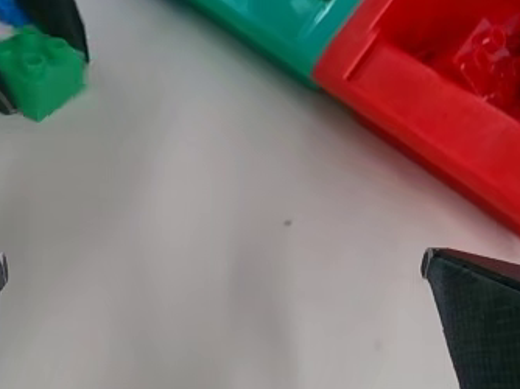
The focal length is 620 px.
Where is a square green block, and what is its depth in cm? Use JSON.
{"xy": [39, 66], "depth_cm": 24.1}
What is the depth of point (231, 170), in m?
0.240
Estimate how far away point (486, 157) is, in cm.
21.6
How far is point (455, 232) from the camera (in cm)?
22.6
